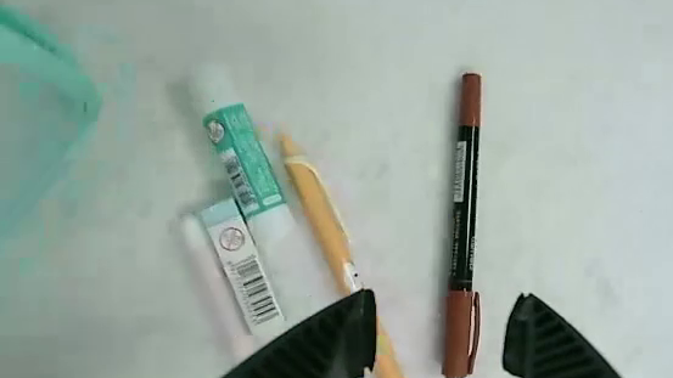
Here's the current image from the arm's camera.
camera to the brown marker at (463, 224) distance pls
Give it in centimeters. ~26.6 cm
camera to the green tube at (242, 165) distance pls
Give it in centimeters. ~25.1 cm
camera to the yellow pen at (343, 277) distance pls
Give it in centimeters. ~25.9 cm
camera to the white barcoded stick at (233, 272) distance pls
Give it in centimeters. ~25.6 cm
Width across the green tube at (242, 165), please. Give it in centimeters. ~1.9 cm
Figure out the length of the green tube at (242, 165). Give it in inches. ~3.6 in
